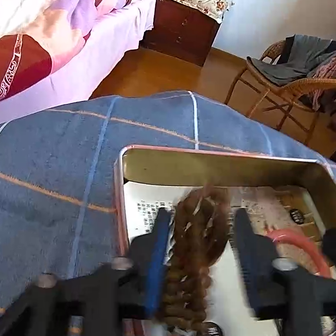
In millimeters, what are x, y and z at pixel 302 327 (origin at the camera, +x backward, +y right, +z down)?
(-48, 32, 41)

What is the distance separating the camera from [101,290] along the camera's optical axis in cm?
6.8

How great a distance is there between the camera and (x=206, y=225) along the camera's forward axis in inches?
4.47

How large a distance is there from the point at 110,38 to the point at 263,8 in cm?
164.6

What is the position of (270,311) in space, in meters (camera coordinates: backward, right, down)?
(-0.063, 0.029, 0.044)

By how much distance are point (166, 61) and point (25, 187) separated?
6.162 feet

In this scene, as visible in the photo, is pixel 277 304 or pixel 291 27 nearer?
pixel 277 304

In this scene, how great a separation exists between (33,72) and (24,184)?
0.40 m

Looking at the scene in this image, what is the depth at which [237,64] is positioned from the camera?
2223mm

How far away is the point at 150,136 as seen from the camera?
233 mm

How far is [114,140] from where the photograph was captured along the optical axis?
0.716ft

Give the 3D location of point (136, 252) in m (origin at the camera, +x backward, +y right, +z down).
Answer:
(-0.088, -0.012, 0.030)

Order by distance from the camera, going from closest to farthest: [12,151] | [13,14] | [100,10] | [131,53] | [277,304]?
[277,304] → [12,151] → [13,14] → [100,10] → [131,53]

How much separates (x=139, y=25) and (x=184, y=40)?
1.795 ft

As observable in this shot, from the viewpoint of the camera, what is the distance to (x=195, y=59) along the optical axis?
1933 mm

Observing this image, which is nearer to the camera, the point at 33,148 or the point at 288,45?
the point at 33,148

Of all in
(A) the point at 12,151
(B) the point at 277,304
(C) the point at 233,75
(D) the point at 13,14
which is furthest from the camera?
(C) the point at 233,75

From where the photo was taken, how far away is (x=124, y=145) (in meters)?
0.22

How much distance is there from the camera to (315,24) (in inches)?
72.25

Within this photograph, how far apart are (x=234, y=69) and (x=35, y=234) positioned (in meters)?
2.31

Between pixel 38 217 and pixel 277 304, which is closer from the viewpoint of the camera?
pixel 277 304

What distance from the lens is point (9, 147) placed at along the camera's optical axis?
0.575ft

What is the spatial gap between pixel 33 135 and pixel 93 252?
0.357 ft
